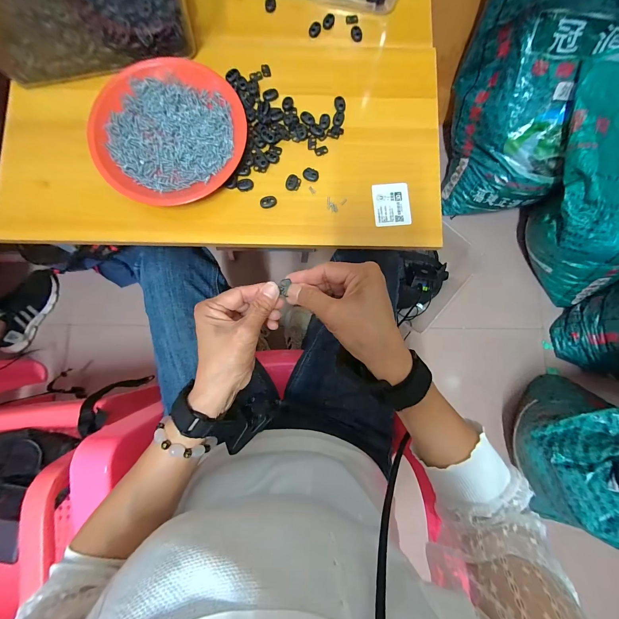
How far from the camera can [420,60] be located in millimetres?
391

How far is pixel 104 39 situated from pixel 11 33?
126 millimetres

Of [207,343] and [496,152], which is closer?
[207,343]

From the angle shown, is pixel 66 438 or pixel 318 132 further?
pixel 66 438

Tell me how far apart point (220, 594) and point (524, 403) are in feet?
3.004

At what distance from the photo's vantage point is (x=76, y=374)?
820mm

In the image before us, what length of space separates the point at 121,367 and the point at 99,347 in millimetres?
91

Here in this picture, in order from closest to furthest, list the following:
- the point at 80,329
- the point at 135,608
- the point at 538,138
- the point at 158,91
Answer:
the point at 135,608 < the point at 158,91 < the point at 538,138 < the point at 80,329

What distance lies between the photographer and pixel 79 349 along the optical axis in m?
0.842

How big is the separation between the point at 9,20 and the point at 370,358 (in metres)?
0.617

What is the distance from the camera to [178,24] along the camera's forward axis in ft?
1.133

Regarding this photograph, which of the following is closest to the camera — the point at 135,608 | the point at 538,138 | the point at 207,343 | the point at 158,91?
the point at 135,608

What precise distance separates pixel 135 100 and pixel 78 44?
0.095 meters

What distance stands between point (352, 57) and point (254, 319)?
41.2 centimetres

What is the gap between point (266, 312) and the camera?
0.268 metres

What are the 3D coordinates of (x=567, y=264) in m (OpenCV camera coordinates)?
(0.693, -0.120, 0.733)

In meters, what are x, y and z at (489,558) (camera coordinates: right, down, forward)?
(0.143, 0.197, 0.217)

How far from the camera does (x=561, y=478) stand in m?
0.615

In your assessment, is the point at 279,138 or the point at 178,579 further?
the point at 279,138

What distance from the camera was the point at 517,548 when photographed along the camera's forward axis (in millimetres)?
220

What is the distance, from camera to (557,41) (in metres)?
0.603

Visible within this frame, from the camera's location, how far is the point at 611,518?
1.876ft

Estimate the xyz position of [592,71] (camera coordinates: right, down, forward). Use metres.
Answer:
(0.610, -0.513, 0.590)
